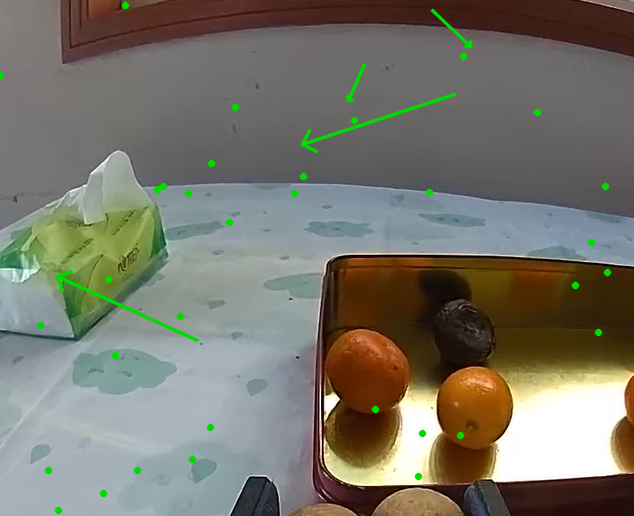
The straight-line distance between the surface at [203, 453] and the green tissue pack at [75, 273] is 17cm.
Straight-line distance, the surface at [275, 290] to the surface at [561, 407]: 22cm.
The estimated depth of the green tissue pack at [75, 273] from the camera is 31cm.
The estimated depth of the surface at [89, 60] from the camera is 77cm.
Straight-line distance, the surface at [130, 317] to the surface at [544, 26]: 62cm.
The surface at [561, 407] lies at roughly 23cm from the camera.
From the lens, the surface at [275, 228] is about 50cm away.
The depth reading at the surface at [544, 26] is 58cm.
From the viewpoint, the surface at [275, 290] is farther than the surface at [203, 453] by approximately 15cm.
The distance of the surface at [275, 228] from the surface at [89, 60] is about 56cm.
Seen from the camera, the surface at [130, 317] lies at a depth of 34cm.
